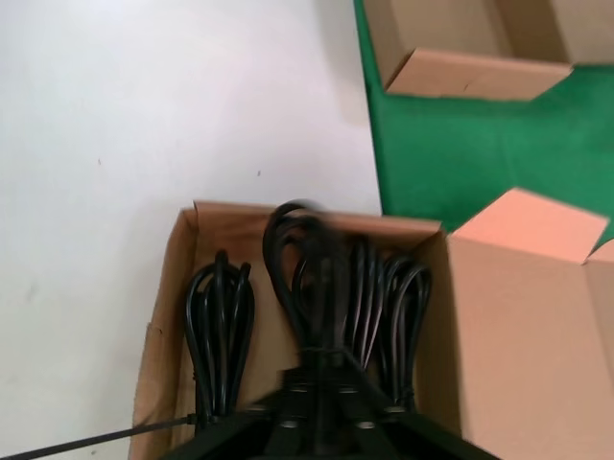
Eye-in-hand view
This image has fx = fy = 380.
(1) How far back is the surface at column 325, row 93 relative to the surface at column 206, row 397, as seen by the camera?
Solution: Approx. 12.4 cm
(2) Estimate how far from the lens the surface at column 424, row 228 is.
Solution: Approx. 29.1 cm
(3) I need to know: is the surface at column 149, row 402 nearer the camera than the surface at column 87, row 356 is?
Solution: Yes
